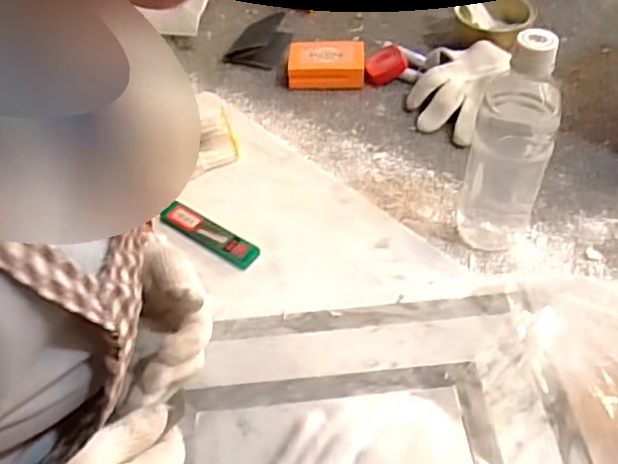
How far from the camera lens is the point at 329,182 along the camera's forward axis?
639 millimetres

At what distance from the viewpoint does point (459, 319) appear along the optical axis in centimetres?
50.9

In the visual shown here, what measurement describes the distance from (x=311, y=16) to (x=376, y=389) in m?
0.582

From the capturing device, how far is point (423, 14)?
0.882m

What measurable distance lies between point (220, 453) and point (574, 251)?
37.3 cm

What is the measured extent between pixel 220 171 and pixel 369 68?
0.240m

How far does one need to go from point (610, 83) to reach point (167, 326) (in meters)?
0.598

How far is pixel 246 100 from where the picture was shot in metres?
0.749

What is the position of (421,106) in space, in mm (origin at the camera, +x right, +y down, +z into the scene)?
(131, -146, 711)

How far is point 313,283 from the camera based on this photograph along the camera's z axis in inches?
21.78

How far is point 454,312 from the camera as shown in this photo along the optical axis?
0.513 metres

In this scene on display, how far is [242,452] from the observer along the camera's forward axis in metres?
0.443

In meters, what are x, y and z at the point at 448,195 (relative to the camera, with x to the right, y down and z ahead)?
(0.144, -0.037, 0.633)

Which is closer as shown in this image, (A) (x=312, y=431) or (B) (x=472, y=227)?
(A) (x=312, y=431)

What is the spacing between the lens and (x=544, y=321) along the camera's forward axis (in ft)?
1.617

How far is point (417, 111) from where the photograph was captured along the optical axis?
71.1 cm

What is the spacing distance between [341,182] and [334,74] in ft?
0.571

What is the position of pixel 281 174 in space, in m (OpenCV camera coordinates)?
(-0.029, -0.062, 0.651)

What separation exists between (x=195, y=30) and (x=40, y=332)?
0.634 meters

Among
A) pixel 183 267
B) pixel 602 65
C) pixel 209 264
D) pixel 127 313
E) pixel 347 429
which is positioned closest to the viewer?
pixel 127 313

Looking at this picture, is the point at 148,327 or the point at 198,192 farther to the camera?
the point at 198,192

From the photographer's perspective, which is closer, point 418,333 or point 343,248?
point 418,333

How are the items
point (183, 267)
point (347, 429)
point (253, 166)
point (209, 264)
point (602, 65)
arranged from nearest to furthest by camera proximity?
point (347, 429) < point (183, 267) < point (209, 264) < point (253, 166) < point (602, 65)
